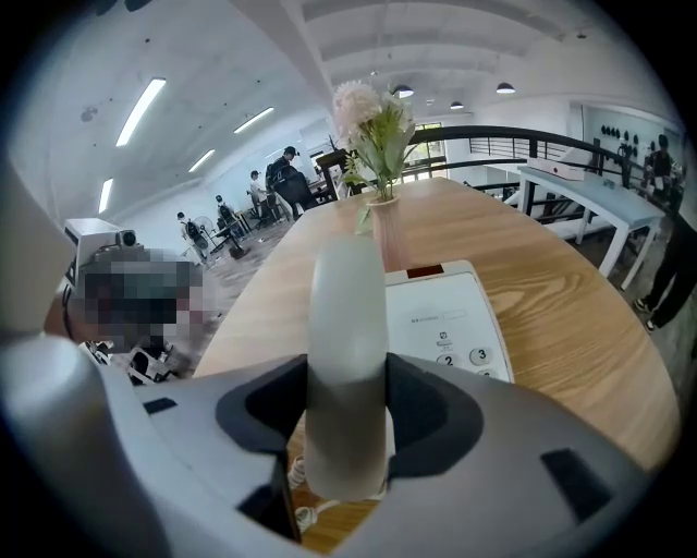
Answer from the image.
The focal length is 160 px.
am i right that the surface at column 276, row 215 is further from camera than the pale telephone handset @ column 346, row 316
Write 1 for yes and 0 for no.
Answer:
1
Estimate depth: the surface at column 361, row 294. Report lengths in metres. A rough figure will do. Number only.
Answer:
0.10
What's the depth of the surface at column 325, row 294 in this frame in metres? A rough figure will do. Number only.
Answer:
0.10
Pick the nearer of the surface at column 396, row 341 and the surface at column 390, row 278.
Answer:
surface at column 396, row 341
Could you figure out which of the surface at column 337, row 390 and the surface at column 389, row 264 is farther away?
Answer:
surface at column 389, row 264
